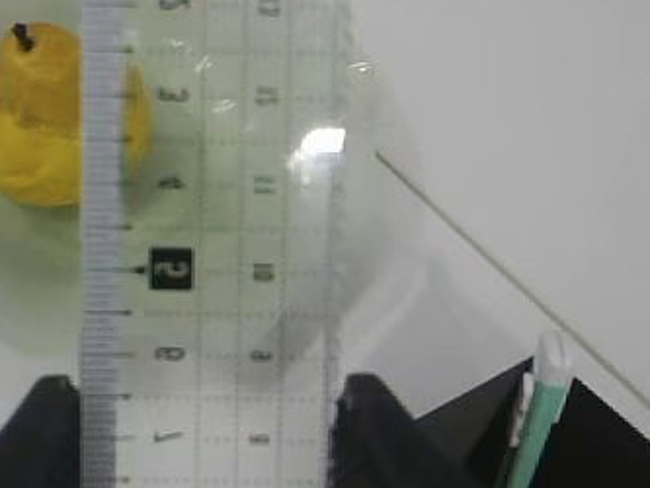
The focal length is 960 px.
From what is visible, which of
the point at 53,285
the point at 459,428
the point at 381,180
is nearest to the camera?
the point at 459,428

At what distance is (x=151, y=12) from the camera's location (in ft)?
0.356

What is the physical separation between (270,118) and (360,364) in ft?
1.036

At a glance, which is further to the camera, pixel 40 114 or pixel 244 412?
pixel 40 114

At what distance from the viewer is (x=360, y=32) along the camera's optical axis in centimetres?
49.1

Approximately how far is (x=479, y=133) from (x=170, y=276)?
0.393 meters

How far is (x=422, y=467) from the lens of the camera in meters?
0.095

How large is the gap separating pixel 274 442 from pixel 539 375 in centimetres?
21.6

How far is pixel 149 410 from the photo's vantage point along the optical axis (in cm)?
11.1

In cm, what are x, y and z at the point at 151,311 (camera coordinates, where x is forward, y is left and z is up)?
(11.0, 2.0, -0.8)

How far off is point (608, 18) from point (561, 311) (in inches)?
7.15

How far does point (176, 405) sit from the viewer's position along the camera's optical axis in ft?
0.366

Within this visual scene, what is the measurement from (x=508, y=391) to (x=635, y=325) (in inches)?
6.72

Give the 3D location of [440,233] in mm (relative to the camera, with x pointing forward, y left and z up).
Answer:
(458, -53, 5)

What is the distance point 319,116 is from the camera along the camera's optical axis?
4.42 inches

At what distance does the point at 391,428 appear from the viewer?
0.336 ft

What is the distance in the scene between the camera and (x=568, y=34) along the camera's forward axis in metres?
0.532

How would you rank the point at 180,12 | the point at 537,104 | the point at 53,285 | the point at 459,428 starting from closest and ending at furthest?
the point at 180,12 < the point at 459,428 < the point at 53,285 < the point at 537,104

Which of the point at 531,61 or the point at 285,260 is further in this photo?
the point at 531,61

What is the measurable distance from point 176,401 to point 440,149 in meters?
0.378

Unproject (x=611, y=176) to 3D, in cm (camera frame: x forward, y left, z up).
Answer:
(50.2, -14.2, 3.4)

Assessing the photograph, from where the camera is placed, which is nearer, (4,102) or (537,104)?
(4,102)

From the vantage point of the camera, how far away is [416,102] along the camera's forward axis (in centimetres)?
48.4
